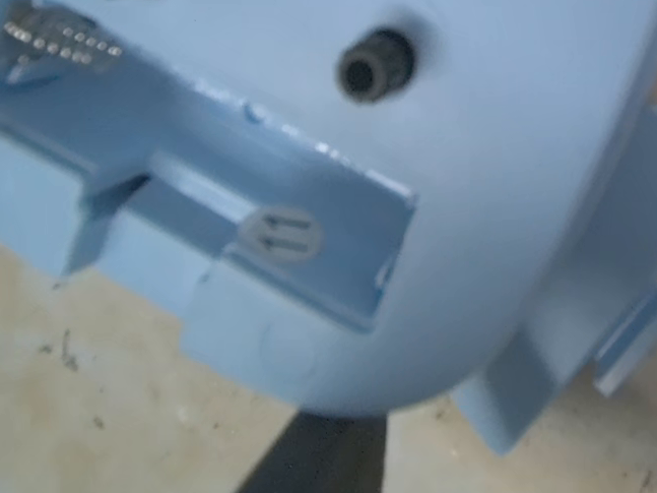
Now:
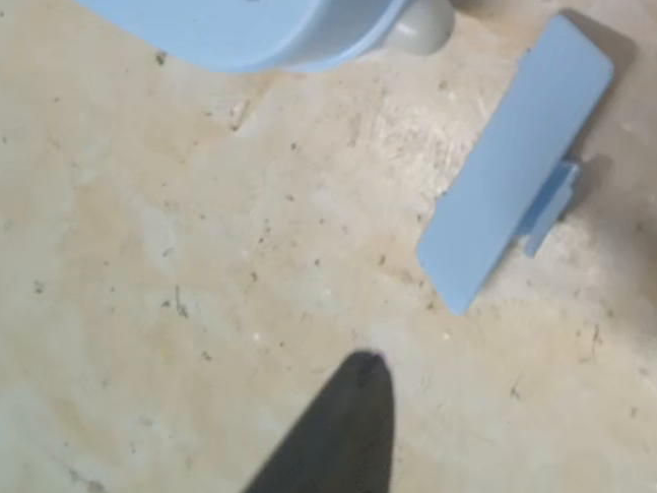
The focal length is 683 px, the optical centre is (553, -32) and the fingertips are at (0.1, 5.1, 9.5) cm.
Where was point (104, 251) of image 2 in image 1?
out of view
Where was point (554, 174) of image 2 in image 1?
[648, 298]
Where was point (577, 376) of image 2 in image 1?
out of view
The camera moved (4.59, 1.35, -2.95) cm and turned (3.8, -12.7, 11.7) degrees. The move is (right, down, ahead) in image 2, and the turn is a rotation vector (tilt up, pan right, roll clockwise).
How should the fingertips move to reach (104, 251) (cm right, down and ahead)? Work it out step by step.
Same point in image 1: out of view, so can't triangulate
Depth by eye ≈ 17.7 cm
Right of the camera ≈ -11.7 cm
Down from the camera ≈ 6.8 cm
From the fingertips = (right, down, depth) − fingertips = (-11.7, 6.8, 17.7) − (0.1, 5.1, 9.5) = (-11.8, 1.7, 8.2) cm
Is that point where the fingertips would close? no
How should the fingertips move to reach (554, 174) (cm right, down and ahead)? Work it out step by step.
Same point in image 1: (648, 298)
Lens distortion: small
Corrected for the turn = (648, 298) rotated by (-3.8, 12.7, -11.7) degrees = (895, 336)
Parallax in x = 895 − 554 = 341 px
Pixels from centre = 895 − 553 = 342 px
Depth = (focal length × move right − pixels from centre × move ahead) ÷ parallax = (683 × 4.59 − 342 × (-2.95)) ÷ 341 = (3134.97 − (-1008.9)) ÷ 341 = 4143.87 ÷ 341 = 12.2 cm
Right of the camera ≈ 0.0 cm
Down from the camera ≈ 3.4 cm
From the fingertips = (right, down, depth) − fingertips = (0.0, 3.4, 12.2) − (0.1, 5.1, 9.5) = (-0.1, -1.7, 2.7) cm
Is that point where the fingertips would close? no
